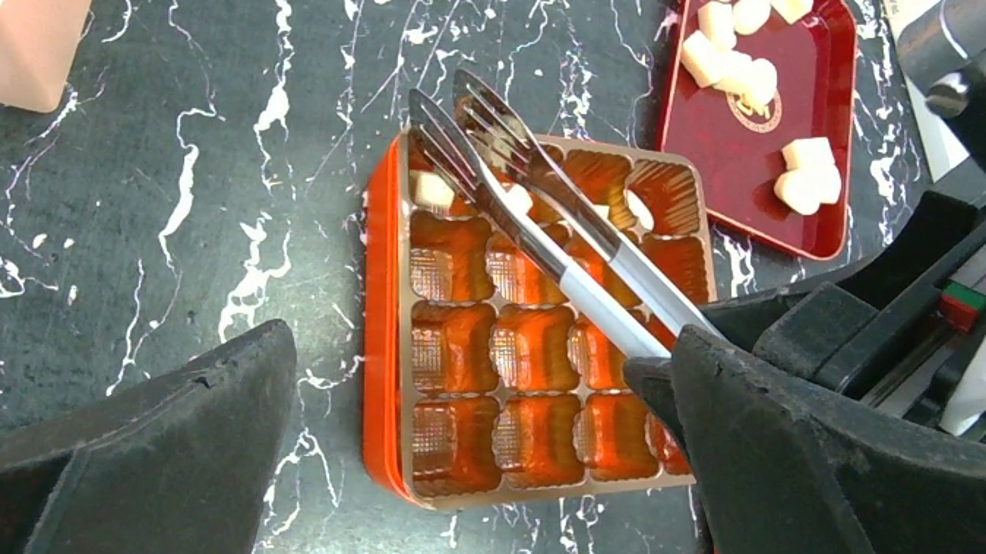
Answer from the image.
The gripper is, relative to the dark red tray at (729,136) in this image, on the left.
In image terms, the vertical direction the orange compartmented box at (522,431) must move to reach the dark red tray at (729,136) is up.
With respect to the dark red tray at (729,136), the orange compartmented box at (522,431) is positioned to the left in the frame.
